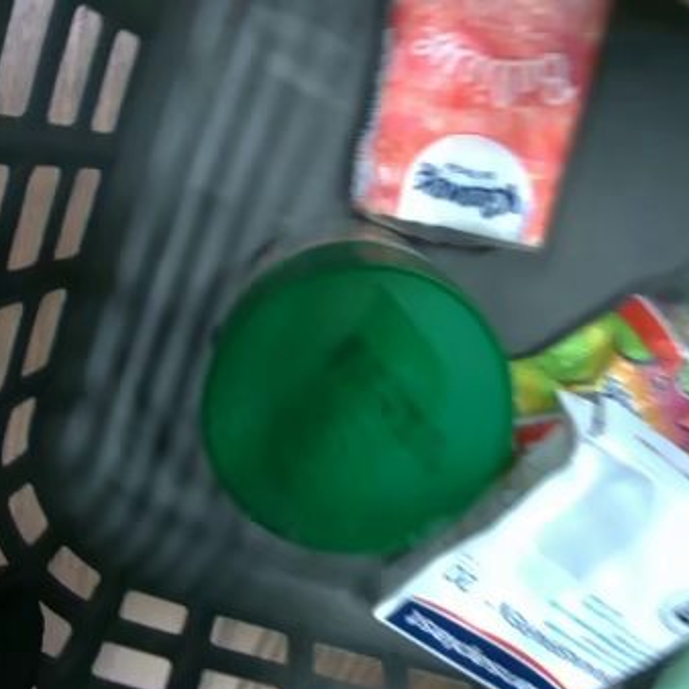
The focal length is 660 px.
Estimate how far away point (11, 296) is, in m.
0.156
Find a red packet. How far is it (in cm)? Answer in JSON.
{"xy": [488, 68], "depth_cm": 17.0}
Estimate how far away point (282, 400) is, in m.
0.132
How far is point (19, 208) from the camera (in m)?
0.143
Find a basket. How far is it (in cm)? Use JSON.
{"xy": [25, 166], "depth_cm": 13.9}
